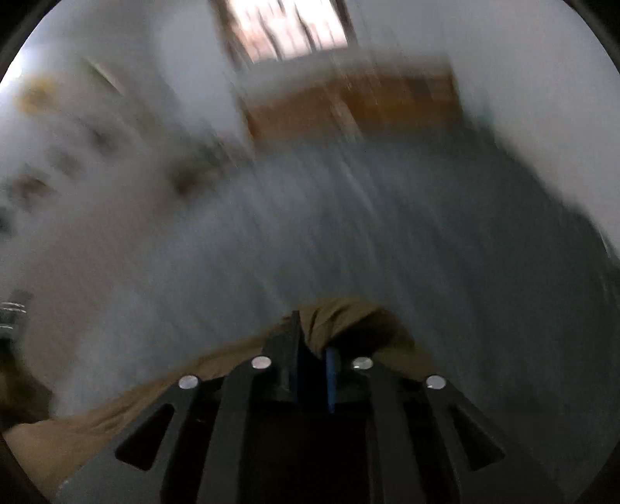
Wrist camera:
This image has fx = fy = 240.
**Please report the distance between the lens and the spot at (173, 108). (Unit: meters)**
1.66 metres

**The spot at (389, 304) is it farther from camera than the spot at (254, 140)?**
No

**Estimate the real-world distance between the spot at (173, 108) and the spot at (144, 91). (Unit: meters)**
0.41 metres

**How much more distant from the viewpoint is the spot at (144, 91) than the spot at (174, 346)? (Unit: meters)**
0.99 metres

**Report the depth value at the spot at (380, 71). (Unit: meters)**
1.29 metres

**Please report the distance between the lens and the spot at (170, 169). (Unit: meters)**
1.80 metres

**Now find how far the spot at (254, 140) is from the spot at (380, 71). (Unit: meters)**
1.11 metres

